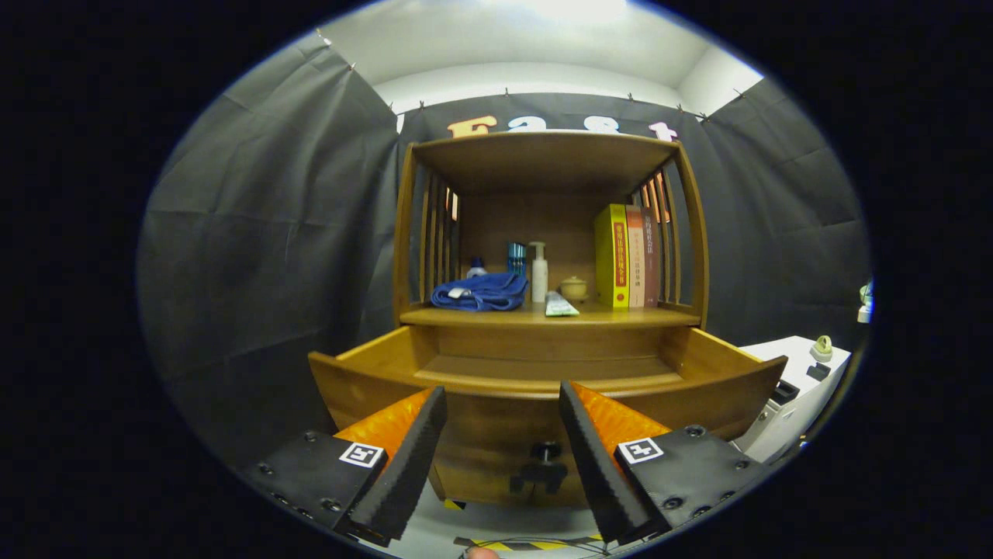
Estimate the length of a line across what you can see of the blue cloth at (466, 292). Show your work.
Real size ≈ 20.0 cm
Edges: (432, 293), (525, 291)
Size in the image = √((525 - 432)² + (293 - 291)²) = 93 px
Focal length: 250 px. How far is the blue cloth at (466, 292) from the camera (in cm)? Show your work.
Depth = focal length × real size / size in the image = 250 × 20.0 / 93 = 53.8 cm
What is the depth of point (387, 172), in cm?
110.4
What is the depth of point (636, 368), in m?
0.436
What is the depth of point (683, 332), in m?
0.370
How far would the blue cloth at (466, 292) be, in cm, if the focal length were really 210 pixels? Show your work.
Depth = focal length × real size / size in the image = 210 × 20.0 / 93 = 45.2 cm
